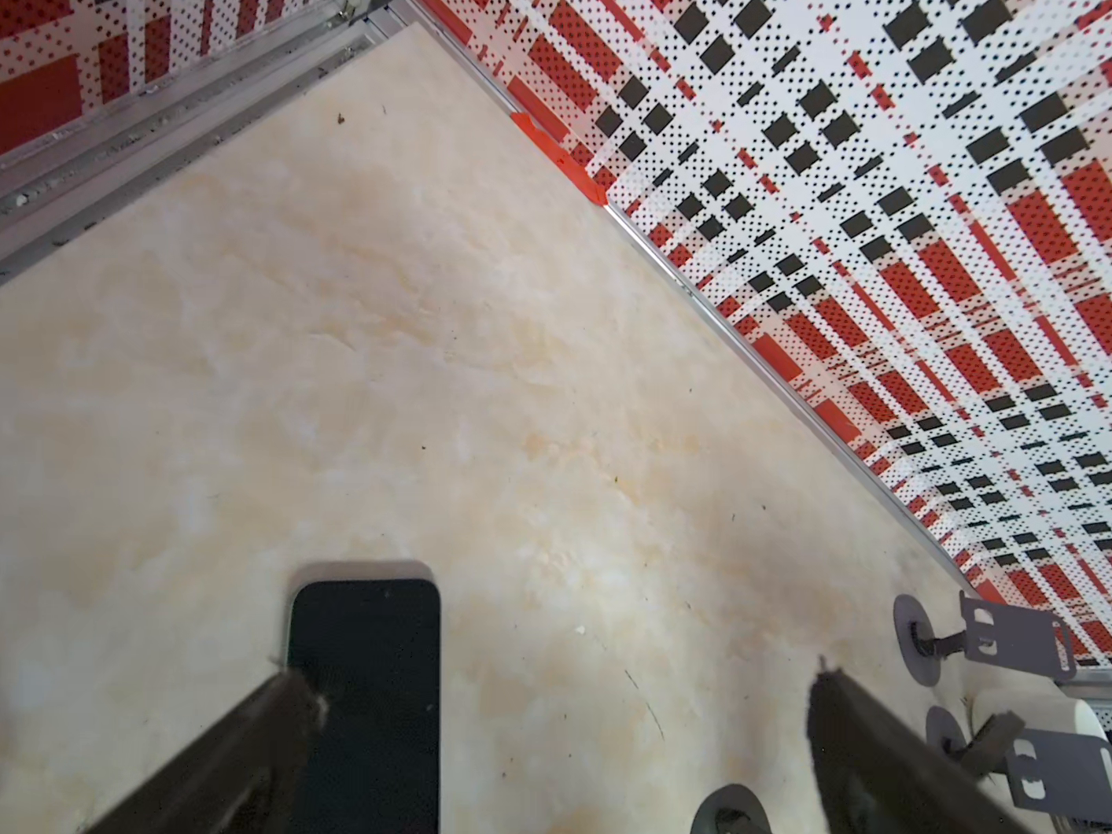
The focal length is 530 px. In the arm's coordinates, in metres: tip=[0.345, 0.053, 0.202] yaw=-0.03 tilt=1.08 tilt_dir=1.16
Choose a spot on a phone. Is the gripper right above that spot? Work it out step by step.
Phone: pixel (365, 629)
Going straight down, the gripper lands at: (301, 710)
Error right in the image: about 0.020 m
Error up in the image: about 0.032 m
Image right, in the arm's axes = (cos(yaw), sin(yaw)) = (cos(-0.03), sin(-0.03)) = (1.000, -0.030)
Image up, in the arm's axes = (-sin(yaw), cos(yaw)) = (0.030, 1.000)
Move = error right * image right + error up * image up = 0.020 * (1.000, -0.030) + 0.032 * (0.030, 1.000) = (0.021, 0.031) m
New position = tip + move = (0.345, 0.053) + (0.021, 0.031) = (0.366, 0.084) m
Length of the move = sqrt(0.021^2 + 0.031^2) = 0.037 m
Lined up (within 0.02 m)? 0.037 >= 0.02, so no
